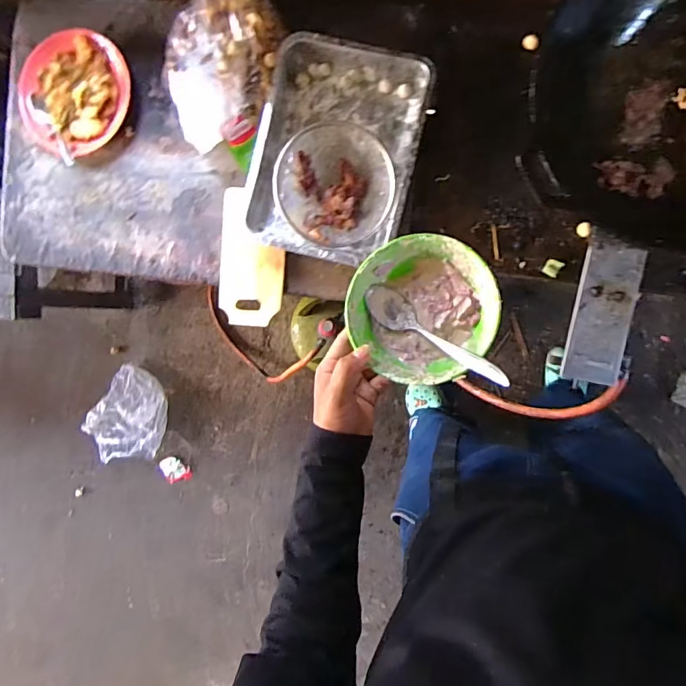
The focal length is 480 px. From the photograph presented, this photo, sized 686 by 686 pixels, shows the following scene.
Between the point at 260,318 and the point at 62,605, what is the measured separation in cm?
142.3

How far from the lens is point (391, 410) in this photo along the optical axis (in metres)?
1.426

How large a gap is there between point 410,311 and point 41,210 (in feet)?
2.606

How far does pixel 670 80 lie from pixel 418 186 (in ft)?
1.201

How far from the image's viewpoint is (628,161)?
0.645 meters

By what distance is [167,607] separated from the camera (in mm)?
1578

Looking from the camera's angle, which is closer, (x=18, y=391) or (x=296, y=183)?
(x=296, y=183)

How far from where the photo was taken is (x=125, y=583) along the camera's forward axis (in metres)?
1.594

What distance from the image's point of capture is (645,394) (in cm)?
138.5

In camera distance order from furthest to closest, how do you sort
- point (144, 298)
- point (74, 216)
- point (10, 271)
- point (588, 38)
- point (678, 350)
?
point (144, 298), point (678, 350), point (10, 271), point (74, 216), point (588, 38)

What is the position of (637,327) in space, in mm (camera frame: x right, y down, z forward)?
(816, -43, 1345)

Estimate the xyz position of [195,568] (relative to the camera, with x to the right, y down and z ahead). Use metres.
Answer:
(-0.471, 0.722, 1.549)

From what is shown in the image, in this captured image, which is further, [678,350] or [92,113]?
[678,350]

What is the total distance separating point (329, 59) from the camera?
79.9 cm

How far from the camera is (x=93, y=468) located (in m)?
1.529

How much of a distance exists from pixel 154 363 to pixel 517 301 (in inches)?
44.47

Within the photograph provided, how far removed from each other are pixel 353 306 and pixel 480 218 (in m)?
0.417

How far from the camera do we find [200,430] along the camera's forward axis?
1509 mm

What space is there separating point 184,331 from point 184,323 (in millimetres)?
27

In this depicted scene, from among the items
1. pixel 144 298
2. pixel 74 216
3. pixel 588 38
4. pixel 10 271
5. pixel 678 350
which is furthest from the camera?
pixel 144 298

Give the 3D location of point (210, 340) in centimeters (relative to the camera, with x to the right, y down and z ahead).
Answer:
(-40.3, -0.7, 147.0)

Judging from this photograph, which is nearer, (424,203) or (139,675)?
(424,203)

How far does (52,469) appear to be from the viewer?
157.0 cm
